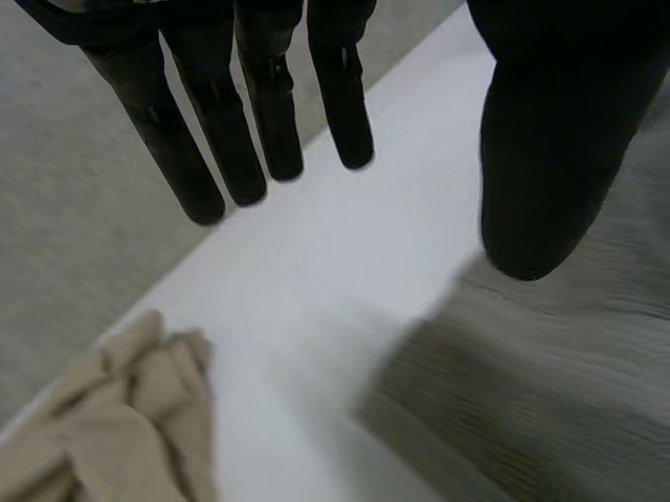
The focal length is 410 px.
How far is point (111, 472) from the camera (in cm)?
26.5
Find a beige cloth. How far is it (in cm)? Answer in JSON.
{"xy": [119, 433], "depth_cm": 28.8}
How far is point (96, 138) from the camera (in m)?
0.604
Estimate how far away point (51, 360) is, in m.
0.631
